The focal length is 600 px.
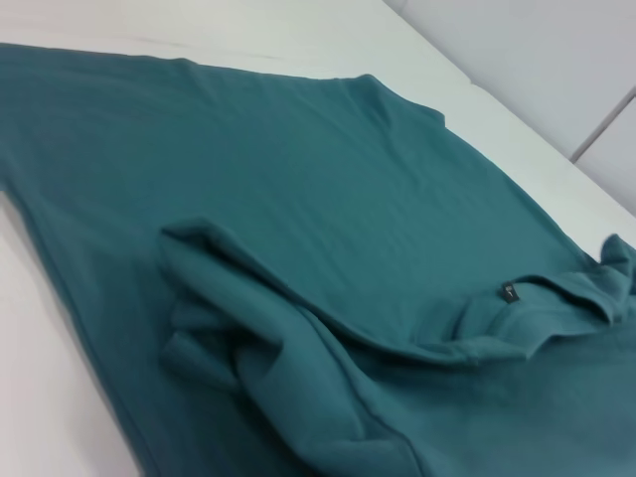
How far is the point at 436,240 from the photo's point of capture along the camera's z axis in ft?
1.558

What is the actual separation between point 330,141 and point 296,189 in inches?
3.61

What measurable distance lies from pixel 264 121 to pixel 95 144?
156mm

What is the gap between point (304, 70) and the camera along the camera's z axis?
2.058 ft

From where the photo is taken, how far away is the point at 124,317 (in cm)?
27.9

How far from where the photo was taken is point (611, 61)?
852 millimetres

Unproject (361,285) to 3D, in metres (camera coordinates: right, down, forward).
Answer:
(0.032, 0.028, 0.387)

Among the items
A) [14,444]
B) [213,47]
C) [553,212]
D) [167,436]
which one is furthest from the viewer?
[553,212]

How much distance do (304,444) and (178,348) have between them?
70 millimetres

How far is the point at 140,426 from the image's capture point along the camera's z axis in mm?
245

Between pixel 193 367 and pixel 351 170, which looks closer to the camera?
pixel 193 367

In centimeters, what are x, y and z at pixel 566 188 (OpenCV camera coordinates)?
(33.0, -7.0, 78.8)

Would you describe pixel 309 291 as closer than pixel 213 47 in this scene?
Yes

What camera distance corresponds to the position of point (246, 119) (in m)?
0.471

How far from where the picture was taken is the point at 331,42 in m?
0.746

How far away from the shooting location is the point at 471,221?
526mm

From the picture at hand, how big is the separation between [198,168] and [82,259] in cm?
12.5
